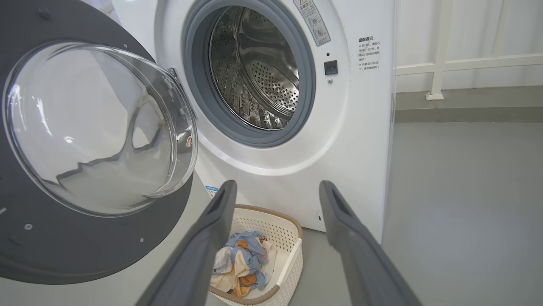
the spot at (x=261, y=170) observed depth (cm) = 55
the spot at (x=188, y=37) distance to camera (cm) = 43
lens-to-spot at (x=395, y=148) distance (cm) = 82
depth at the spot at (x=168, y=24) (cm) = 44
